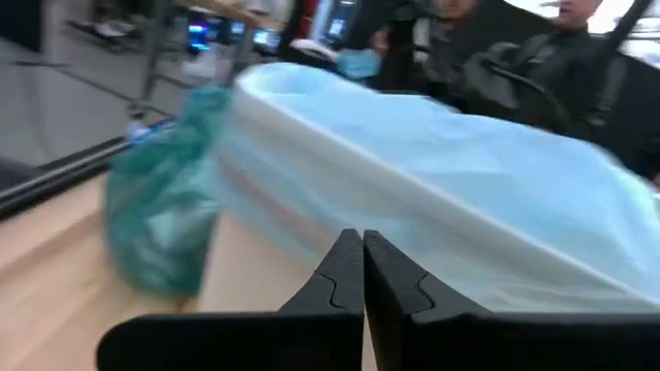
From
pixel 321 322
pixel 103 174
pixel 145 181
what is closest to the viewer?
pixel 321 322

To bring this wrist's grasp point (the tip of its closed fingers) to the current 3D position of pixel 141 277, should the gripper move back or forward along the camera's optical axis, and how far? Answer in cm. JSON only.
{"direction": "forward", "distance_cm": 23.8}

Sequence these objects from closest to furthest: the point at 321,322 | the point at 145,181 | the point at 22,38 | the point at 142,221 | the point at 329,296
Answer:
the point at 321,322 → the point at 329,296 → the point at 142,221 → the point at 145,181 → the point at 22,38

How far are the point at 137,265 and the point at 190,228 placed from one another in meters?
0.072

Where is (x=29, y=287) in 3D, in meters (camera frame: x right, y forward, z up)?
(-0.292, 0.319, -0.094)

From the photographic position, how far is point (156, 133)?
15.97 inches

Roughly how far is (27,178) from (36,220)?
0.070 m

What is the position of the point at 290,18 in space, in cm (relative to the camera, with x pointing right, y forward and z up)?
(-14.2, 111.6, 57.6)

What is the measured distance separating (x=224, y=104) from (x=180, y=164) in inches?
3.86

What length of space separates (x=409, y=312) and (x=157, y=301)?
37.7 centimetres

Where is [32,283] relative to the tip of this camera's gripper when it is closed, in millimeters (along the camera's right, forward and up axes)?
(-303, 214, -73)

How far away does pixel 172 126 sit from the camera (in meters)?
0.396

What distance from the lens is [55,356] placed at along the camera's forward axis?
0.281 metres

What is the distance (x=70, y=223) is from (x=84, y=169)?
11.4 cm

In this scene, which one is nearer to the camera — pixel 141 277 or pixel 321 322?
pixel 321 322

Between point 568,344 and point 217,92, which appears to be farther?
point 217,92

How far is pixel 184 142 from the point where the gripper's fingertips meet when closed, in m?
0.335

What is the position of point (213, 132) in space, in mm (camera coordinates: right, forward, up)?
(-132, 370, 63)

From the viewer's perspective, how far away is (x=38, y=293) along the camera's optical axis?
1.043 feet

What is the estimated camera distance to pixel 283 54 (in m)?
1.118

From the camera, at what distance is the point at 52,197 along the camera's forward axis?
422mm

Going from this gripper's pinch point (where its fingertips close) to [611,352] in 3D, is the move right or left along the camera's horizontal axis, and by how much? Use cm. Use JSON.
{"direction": "right", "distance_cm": 2.1}

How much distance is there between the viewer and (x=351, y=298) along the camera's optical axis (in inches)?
2.48

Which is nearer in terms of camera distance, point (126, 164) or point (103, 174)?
point (126, 164)

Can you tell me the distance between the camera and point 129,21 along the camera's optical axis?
124.84 inches

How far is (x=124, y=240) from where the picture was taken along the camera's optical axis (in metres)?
0.325

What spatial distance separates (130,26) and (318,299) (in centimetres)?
399.7
